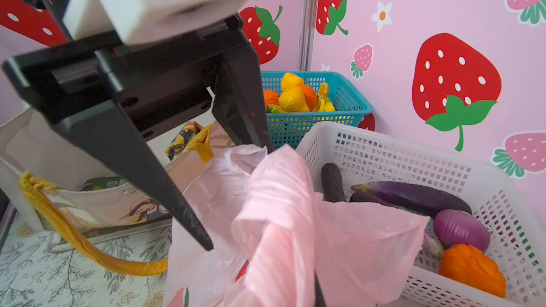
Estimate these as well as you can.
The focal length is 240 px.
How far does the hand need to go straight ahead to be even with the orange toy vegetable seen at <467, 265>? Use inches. Roughly 5.7 in
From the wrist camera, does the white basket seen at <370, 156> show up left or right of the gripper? Right
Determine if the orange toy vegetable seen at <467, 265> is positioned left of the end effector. No
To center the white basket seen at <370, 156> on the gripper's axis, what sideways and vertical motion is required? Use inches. 5.9 in right / 6.3 in down
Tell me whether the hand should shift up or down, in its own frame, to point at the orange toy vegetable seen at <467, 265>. Down
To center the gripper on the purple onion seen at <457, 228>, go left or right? Right
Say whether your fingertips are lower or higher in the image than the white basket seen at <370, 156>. Lower
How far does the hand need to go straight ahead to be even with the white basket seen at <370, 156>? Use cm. Roughly 35.6 cm
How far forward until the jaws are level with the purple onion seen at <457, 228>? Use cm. Roughly 19.7 cm
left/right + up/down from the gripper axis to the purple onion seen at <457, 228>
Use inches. 9.4 in right / 7.2 in down
